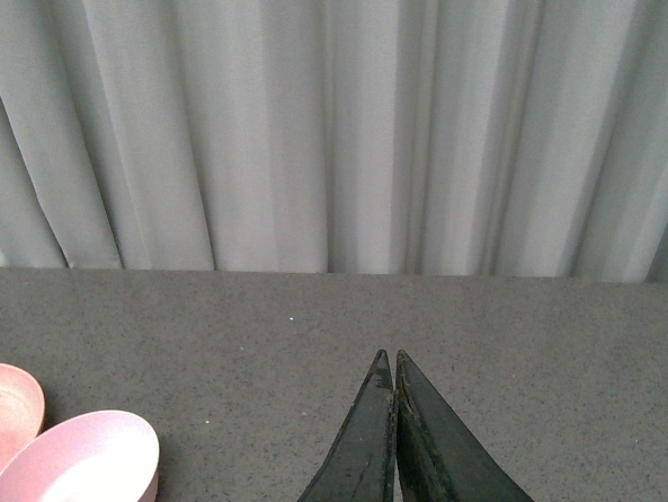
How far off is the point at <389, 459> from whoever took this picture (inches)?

~2.7 inches

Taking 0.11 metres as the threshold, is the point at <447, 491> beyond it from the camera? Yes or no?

No

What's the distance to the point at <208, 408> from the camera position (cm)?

~46.0 centimetres

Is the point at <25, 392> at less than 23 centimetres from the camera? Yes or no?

No

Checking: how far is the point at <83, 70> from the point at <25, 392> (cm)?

~38.5 centimetres

